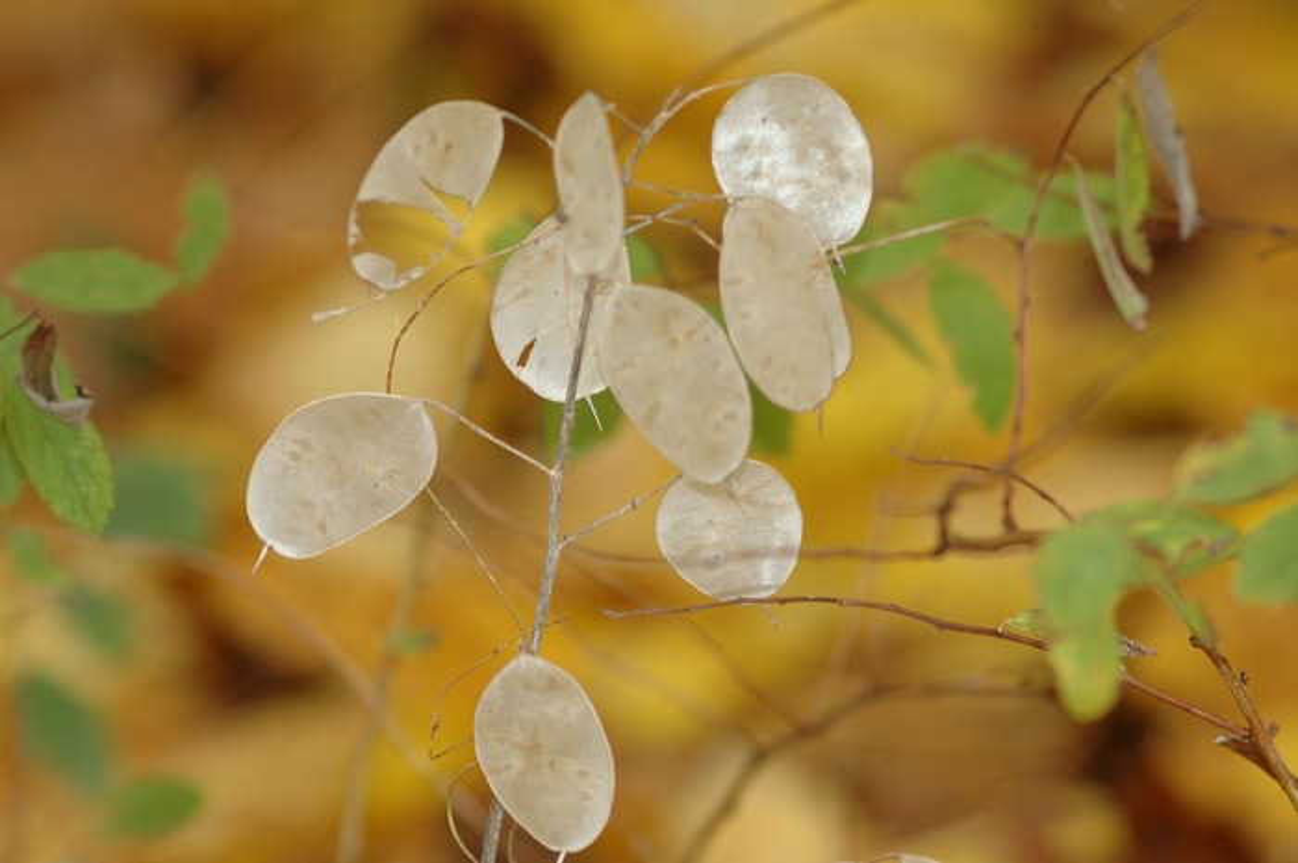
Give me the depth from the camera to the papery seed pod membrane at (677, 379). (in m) Roughly 0.409 m.
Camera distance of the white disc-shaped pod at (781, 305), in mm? Around 411 mm.
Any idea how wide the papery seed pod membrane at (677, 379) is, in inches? I'd say 0.9 in.
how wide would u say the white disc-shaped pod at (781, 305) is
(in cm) The white disc-shaped pod at (781, 305): about 2.2 cm.
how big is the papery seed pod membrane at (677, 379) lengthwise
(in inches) About 1.5 in.
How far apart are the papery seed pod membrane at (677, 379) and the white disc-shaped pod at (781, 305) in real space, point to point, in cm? approx 2.4 cm
